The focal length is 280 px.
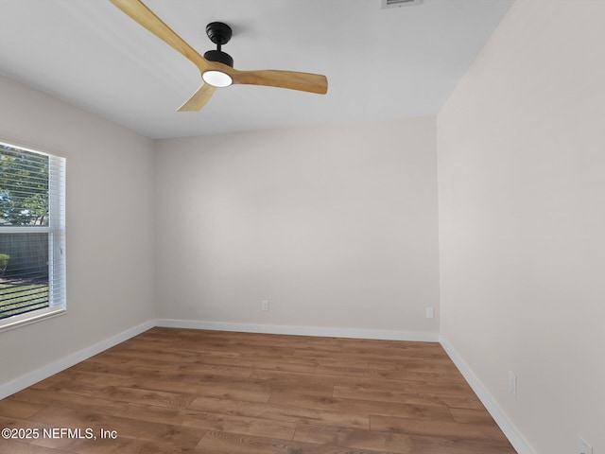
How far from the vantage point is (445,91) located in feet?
8.39

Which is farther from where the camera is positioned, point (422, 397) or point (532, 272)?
point (422, 397)

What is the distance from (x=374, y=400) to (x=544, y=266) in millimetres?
1442

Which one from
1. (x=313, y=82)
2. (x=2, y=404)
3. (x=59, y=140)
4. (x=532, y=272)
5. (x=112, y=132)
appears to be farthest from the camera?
(x=112, y=132)

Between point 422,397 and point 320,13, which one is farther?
point 422,397

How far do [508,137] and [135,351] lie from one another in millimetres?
3711

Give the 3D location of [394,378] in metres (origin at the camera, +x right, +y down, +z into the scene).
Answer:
(0.77, 1.27, 2.35)

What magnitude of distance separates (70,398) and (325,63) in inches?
124

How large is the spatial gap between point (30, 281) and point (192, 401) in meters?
1.75

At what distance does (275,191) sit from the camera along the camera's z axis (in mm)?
3447

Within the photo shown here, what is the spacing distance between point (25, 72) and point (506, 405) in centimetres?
403

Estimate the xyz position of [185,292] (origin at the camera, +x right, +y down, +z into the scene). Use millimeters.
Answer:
(-1523, 857, 3672)

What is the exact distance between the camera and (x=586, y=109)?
1.07 m

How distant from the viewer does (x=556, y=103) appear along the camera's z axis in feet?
4.01

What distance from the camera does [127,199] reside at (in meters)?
3.33

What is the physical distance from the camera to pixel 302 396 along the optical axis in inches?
83.2

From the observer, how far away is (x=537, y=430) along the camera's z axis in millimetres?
1387

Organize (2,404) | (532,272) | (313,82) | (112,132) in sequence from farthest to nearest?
1. (112,132)
2. (2,404)
3. (313,82)
4. (532,272)

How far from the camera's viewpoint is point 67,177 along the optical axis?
8.63ft

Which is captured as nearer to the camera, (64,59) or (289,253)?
(64,59)

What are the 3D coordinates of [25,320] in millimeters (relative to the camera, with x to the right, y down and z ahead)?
(-2246, 754, 2279)

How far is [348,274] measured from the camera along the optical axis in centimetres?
327

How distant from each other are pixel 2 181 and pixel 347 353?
330cm
